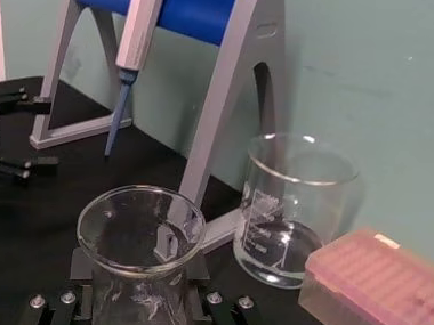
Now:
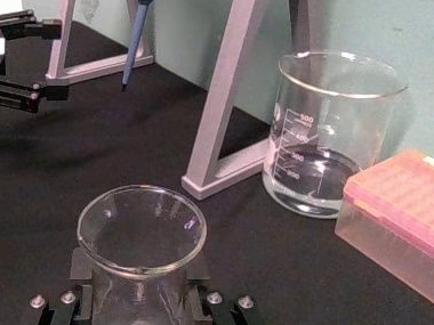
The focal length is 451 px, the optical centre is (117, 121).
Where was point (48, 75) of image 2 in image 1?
[32, 137]
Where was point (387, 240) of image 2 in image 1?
[344, 312]
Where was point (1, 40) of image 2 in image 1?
out of view
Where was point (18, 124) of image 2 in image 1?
[4, 188]
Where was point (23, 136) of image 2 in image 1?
[8, 200]
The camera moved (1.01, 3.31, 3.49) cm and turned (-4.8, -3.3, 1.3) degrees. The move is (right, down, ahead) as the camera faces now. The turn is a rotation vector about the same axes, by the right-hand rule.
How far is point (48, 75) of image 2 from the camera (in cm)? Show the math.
Same point in image 1: (32, 137)
Lens distortion: small
Corrected for the turn = (32, 137) rotated by (4.8, 3.3, -1.3) degrees = (59, 101)
Shift in y = 101 - 75 = 26 px
Pixels from centre = 101 - 121 = -20 px
Depth = (focal length * move down - pixels from centre * move ahead) / shift = (451 * 3.31 - (-20) * 3.49) / 26 = (1492.81 - (-69.8)) / 26 = 1562.61 / 26 = 60.1 cm
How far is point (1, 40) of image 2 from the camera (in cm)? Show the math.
Same point in image 1: out of view, so can't triangulate
Estimated depth ~ 37.1 cm
